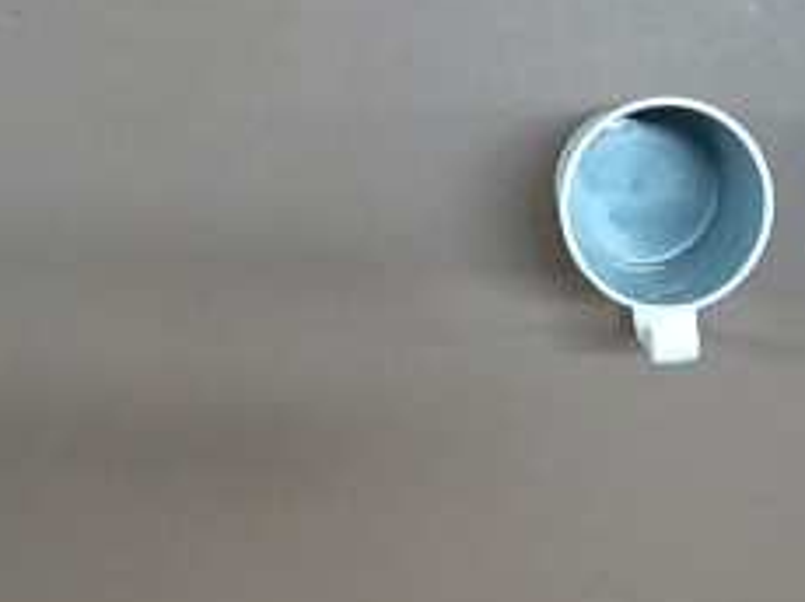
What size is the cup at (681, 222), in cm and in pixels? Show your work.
Actual size ≈ 10.1 cm
Endpoints: (597, 117), (733, 287)
Size in pixels = √((733 − 597)² + (287 − 117)²) = 218 px
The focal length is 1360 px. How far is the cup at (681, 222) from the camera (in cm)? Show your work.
Distance = focal length × actual size ÷ size in pixels = 1360 × 10.1 ÷ 218 = 63.0 cm
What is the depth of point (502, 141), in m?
0.63
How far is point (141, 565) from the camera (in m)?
0.66
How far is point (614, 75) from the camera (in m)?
0.62
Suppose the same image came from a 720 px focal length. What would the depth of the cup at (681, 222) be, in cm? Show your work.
Distance = focal length × actual size ÷ size in pixels = 720 × 10.1 ÷ 218 = 33.4 cm
